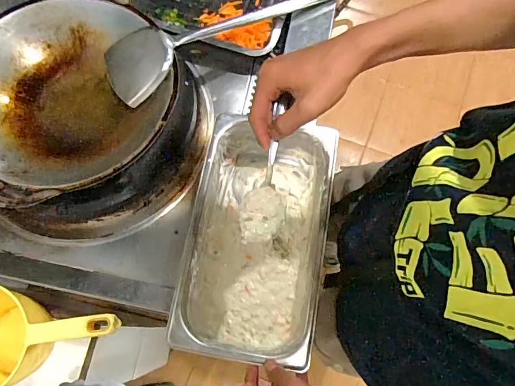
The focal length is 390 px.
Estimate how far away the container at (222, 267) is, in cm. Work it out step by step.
Opposite edges: (246, 116), (212, 358)
Real size ≈ 33.5 cm
Size in the image = √((246 − 212)² + (358 − 116)²) = 244 px
Depth = focal length × real size ÷ size in the image = 390 × 33.5 ÷ 244 = 53.5 cm
